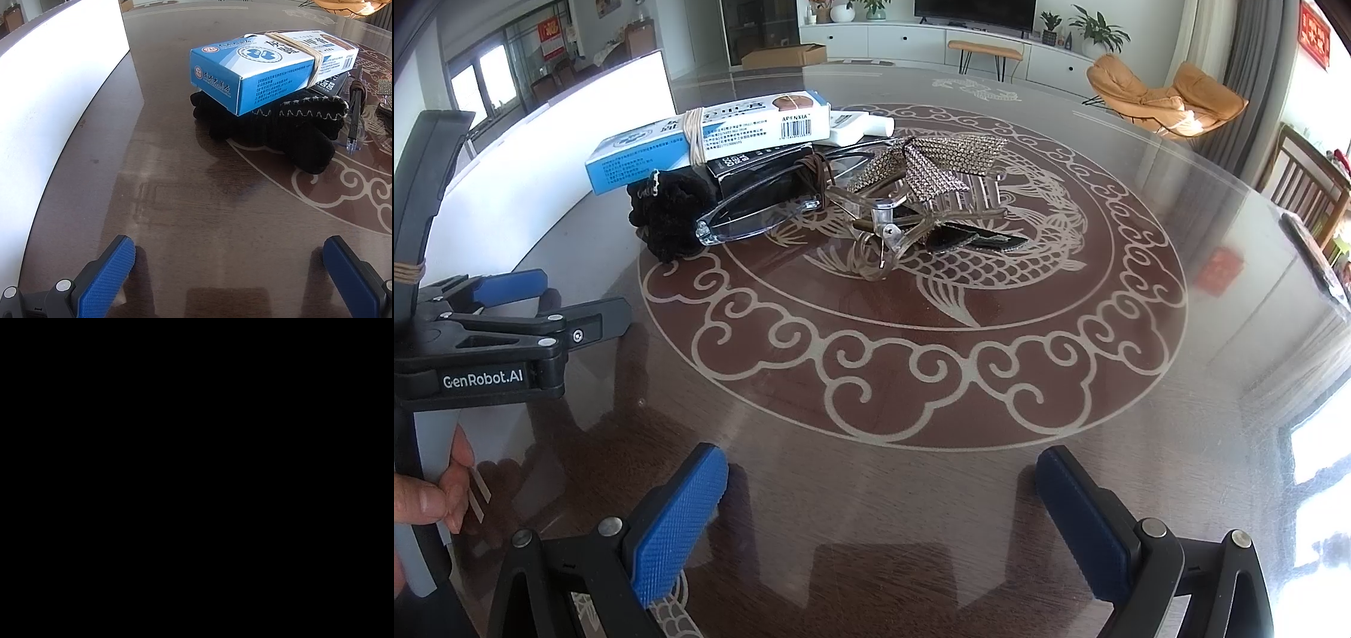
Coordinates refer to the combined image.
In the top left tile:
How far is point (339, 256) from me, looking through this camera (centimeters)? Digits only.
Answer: 7.3
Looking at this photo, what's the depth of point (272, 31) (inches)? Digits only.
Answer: 10.4
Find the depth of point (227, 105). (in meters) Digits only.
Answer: 0.095
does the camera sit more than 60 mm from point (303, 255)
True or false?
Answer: true
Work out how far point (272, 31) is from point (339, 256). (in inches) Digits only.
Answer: 11.6
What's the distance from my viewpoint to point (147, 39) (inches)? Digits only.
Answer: 11.0
